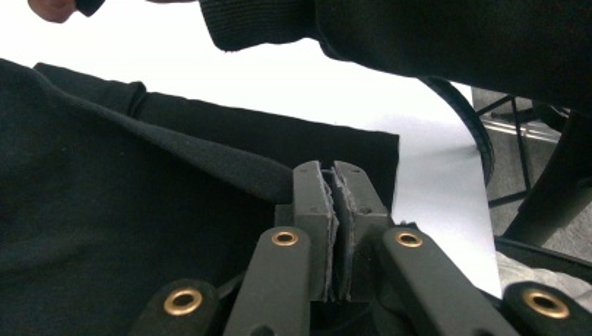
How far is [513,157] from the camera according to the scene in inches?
46.14

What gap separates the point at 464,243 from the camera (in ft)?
0.695

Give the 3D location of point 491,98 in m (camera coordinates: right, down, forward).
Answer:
(0.845, -0.300, 1.354)

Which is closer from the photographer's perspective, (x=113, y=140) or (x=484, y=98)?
(x=113, y=140)

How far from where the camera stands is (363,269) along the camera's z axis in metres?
0.084

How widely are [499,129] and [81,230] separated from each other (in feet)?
4.703

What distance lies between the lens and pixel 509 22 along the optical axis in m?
0.112

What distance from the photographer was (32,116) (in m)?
0.238

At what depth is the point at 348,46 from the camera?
0.134 meters

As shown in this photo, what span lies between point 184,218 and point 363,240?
157 millimetres

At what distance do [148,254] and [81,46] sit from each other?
255 mm

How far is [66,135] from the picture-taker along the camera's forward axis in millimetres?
235

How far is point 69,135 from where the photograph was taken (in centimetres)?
23.5

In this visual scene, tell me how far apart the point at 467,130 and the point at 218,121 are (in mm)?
216

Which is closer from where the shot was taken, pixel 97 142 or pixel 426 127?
pixel 97 142

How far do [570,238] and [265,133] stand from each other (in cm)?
117.8

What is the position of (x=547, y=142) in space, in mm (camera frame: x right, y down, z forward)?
(978, -100, 1217)

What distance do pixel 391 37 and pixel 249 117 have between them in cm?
16.2

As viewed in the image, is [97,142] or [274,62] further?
[274,62]

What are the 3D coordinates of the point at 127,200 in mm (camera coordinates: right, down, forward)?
(-113, 22, 214)

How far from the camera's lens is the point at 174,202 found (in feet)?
0.709

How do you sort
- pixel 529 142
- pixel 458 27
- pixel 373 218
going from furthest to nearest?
1. pixel 529 142
2. pixel 458 27
3. pixel 373 218

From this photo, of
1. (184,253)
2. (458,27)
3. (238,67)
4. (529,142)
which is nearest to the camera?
(458,27)
